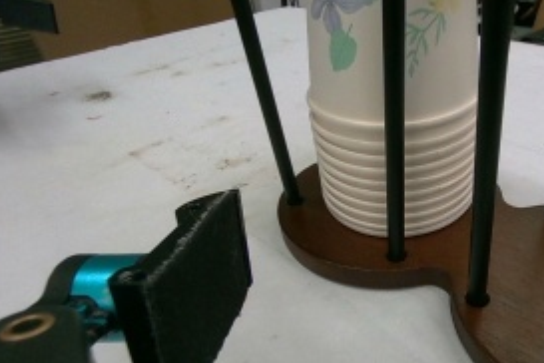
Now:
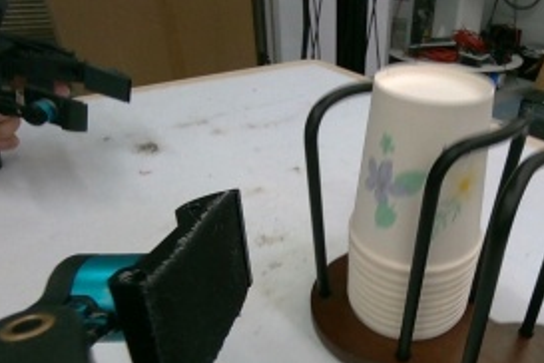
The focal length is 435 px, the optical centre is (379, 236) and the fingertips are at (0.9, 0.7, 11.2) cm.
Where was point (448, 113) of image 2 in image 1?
out of view
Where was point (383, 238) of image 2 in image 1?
[344, 84]
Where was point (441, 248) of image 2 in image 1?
[424, 92]
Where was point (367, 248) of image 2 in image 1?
[328, 110]
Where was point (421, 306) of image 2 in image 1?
[408, 183]
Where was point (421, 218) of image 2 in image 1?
[384, 37]
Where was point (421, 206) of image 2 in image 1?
[382, 18]
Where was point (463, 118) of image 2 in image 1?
out of view
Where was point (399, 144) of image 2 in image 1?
out of view
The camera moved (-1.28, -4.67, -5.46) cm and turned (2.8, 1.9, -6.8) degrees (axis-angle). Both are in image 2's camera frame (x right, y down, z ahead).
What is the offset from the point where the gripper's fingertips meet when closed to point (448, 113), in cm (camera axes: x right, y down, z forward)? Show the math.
In image 1: out of view, so can't triangulate
Depth ≈ 16.9 cm
Right of the camera = (x - centre x) · depth / focal length = (448 - 379) · 16.9 / 435 = 2.7 cm
Down from the camera = (y - centre y) · depth / focal length = (113 - 236) · 16.9 / 435 = -4.8 cm
Offset = (right, down, depth) - fingertips = (2.7, -4.8, 16.9) - (0.9, 0.7, 11.2) = (1.8, -5.5, 5.7) cm
If I closed now, would that point be between the fingertips? no
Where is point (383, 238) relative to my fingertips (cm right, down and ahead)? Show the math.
In image 1: (344, 84)
Lens distortion: small
Corrected for the turn = (344, 84) rotated by (-2.8, -1.9, 6.8) degrees = (347, 103)
Disparity in y = 103 - 238 = -135 px
Pixels from centre = 103 - 236 = -133 px
Depth = (focal length · move down - pixels from centre · move ahead) / disparity = (435 · (-4.67) - (-133) · (-5.46)) / (-135) = (-2031.45 - 726.18) / (-135) = -2757.63 / (-135) = 20.4 cm
Right of the camera = (x - centre x) · depth / focal length = (383 - 379) · 20.4 / 435 = 0.2 cm
Down from the camera = (y - centre y) · depth / focal length = (238 - 236) · 20.4 / 435 = 0.1 cm
Offset = (right, down, depth) - fingertips = (0.2, 0.1, 20.4) - (0.9, 0.7, 11.2) = (-0.7, -0.6, 9.2) cm
If I closed now, would that point be between the fingertips? no
